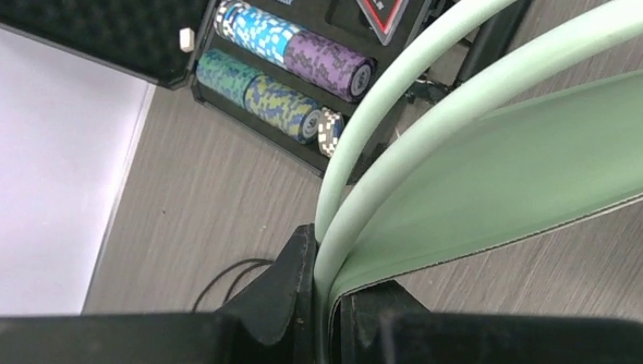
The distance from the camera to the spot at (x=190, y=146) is 56.6 centimeters.
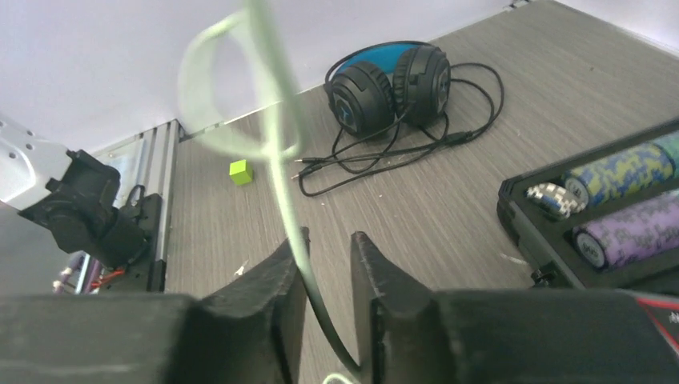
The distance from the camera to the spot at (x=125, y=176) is 60.1 centimeters.
